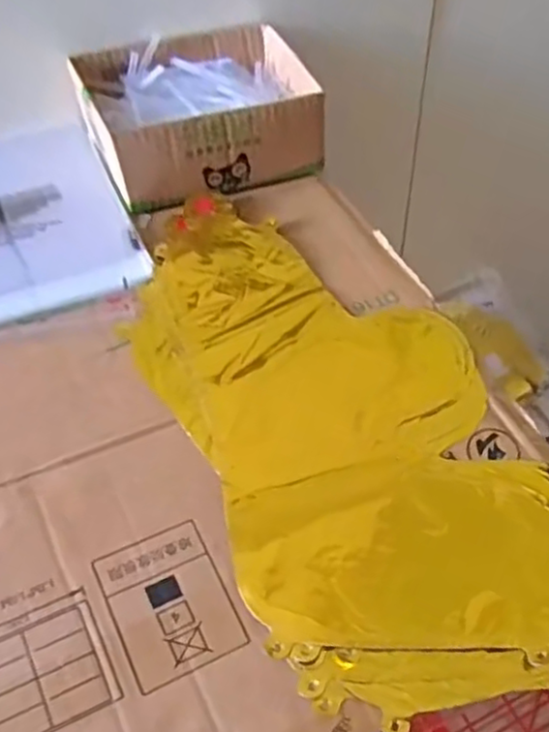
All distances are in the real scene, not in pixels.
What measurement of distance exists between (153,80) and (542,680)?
569mm

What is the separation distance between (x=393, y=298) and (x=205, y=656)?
1.038 ft

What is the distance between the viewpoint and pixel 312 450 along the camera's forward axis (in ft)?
1.474

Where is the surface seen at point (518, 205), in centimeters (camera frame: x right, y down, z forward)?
(42.0, -26.8, 117.1)

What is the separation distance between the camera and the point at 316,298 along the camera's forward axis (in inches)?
21.53

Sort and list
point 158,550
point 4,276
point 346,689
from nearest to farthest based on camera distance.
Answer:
point 346,689, point 158,550, point 4,276

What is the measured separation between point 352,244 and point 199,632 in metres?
0.349

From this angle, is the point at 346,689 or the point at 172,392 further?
the point at 172,392

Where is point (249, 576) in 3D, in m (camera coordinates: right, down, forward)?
(-0.015, 0.128, 0.399)

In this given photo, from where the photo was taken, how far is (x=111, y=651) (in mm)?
380

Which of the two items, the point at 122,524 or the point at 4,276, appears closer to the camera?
the point at 122,524

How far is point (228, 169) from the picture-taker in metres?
0.630

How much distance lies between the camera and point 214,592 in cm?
39.8

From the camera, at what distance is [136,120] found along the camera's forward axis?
2.000 ft

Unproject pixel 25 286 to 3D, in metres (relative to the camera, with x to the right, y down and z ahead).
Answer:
(-0.185, -0.055, 0.571)

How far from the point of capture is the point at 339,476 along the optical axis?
1.424 ft

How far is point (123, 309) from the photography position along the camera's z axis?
1.822 feet

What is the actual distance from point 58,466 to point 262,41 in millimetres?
451

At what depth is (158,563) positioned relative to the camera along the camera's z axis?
16.27 inches

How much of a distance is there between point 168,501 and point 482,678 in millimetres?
223

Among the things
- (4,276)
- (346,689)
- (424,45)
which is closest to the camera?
(346,689)

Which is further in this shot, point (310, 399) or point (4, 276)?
point (4, 276)

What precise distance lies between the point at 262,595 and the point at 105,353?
22.5 centimetres
